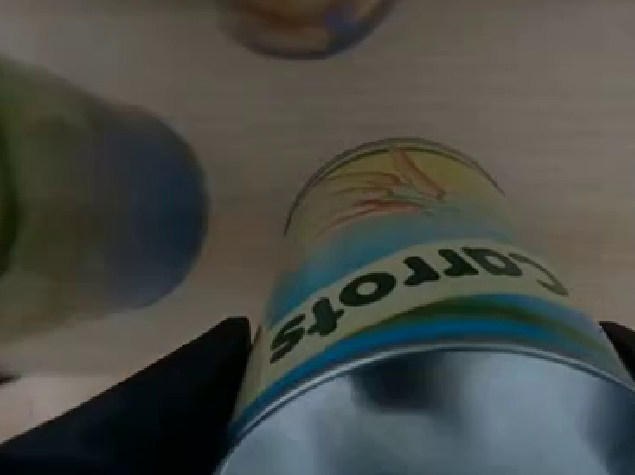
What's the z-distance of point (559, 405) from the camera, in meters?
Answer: The camera is 0.065 m from point (559, 405).
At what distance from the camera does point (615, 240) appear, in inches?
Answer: 6.3 in.
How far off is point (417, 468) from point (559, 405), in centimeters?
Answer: Somewhere around 1.9 cm.
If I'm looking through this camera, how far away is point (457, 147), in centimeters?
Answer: Maybe 16.6 cm.
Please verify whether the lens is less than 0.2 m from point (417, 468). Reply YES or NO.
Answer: YES
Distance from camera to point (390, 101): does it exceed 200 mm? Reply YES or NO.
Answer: NO
